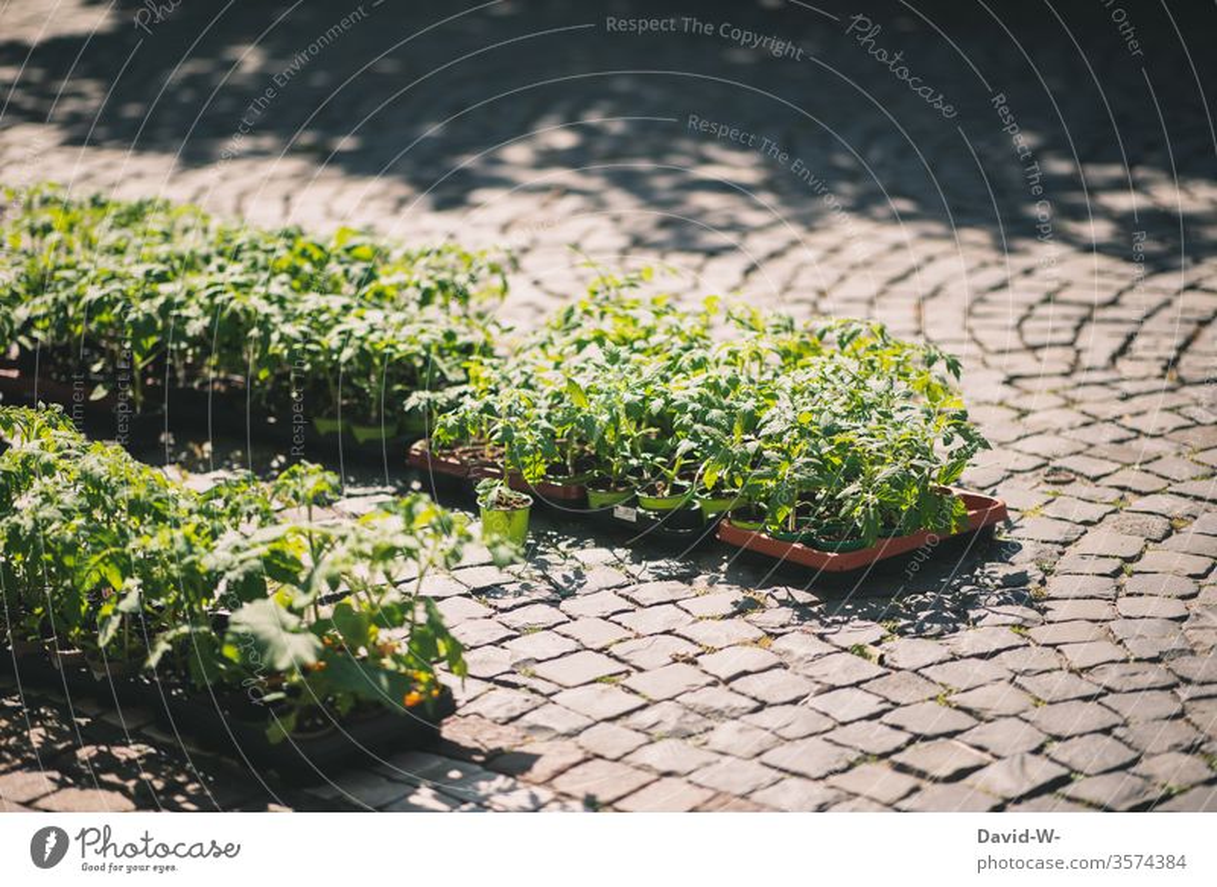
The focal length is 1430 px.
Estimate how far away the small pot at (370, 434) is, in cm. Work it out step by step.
Endpoints: (349, 430), (397, 431)
Actual size: about 22.4 cm
Size in pixels = sqrt((397 - 349)^2 + (431 - 430)^2) = 48 px
Depth = focal length * actual size / size in pixels = 1430 * 22.4 / 48 = 667.3 cm
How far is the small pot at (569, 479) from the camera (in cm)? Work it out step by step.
Endpoints: (545, 479), (593, 477)
Actual size: about 20.4 cm
Size in pixels = sqrt((593 - 545)^2 + (479 - 477)^2) = 48 px
Depth = focal length * actual size / size in pixels = 1430 * 20.4 / 48 = 607.7 cm
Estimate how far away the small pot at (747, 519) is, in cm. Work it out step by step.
Endpoints: (726, 519), (763, 519)
Actual size: about 15.0 cm
Size in pixels = 763 - 726 = 37 px
Depth = focal length * actual size / size in pixels = 1430 * 15.0 / 37 = 579.7 cm
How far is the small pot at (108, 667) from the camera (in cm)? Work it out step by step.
Endpoints: (87, 667), (137, 669)
Actual size: about 16.4 cm
Size in pixels = sqrt((137 - 87)^2 + (669 - 667)^2) = 50 px
Depth = focal length * actual size / size in pixels = 1430 * 16.4 / 50 = 469.0 cm
